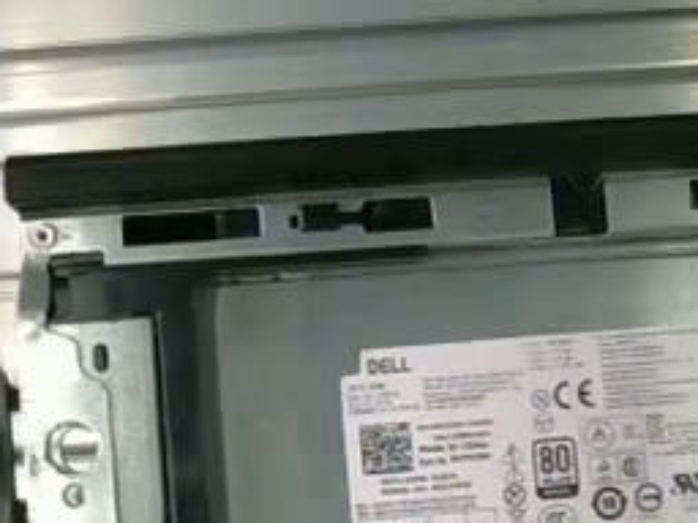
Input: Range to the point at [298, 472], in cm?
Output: 21.5 cm
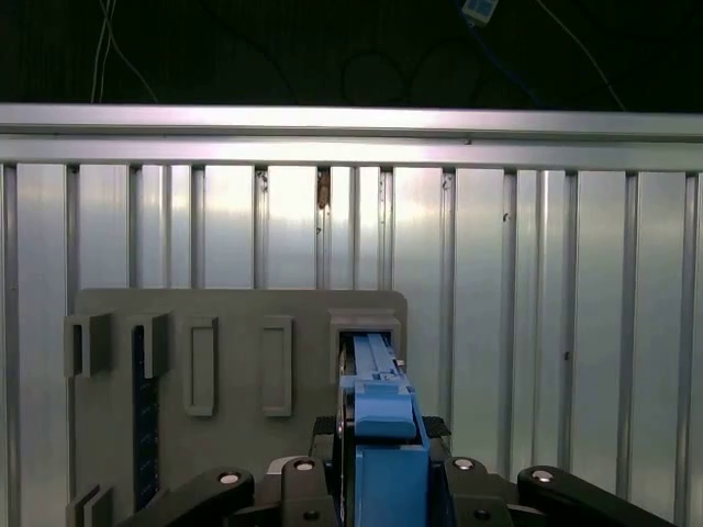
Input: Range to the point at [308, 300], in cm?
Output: 27.1 cm
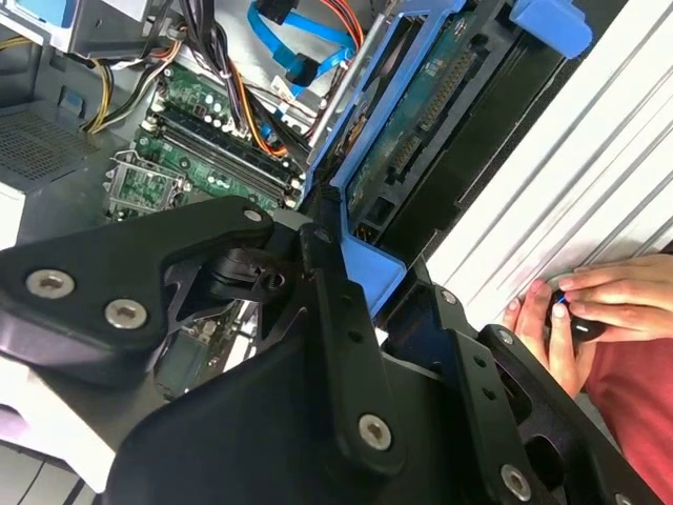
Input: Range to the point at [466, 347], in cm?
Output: 9.5 cm
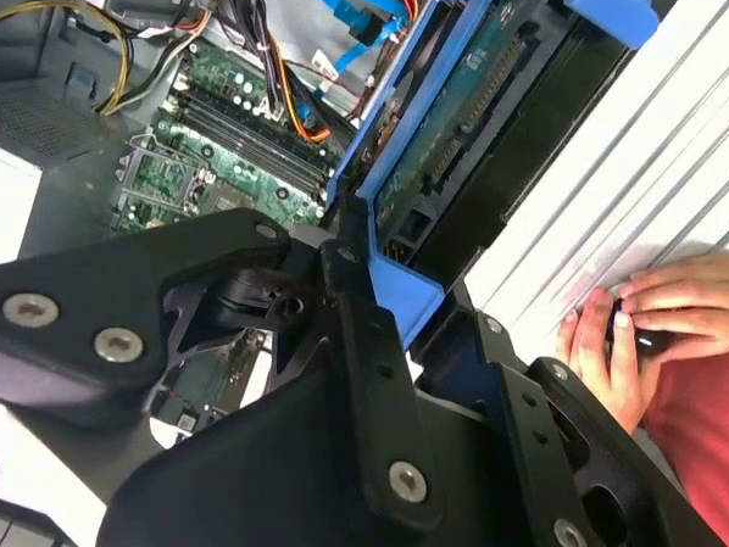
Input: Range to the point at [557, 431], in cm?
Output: 8.7 cm
